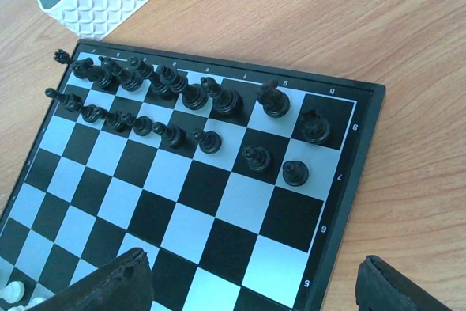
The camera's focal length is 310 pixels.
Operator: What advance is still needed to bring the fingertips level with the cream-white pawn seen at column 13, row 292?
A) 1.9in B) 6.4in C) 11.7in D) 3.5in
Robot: D)
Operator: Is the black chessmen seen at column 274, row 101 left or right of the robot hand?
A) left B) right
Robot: B)
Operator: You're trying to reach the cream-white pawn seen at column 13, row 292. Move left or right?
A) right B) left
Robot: B)
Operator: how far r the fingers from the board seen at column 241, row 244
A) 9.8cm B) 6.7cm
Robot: A)
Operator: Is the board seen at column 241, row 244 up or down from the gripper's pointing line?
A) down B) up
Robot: A)
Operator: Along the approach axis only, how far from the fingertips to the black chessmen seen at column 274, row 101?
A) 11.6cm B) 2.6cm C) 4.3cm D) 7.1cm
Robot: A)
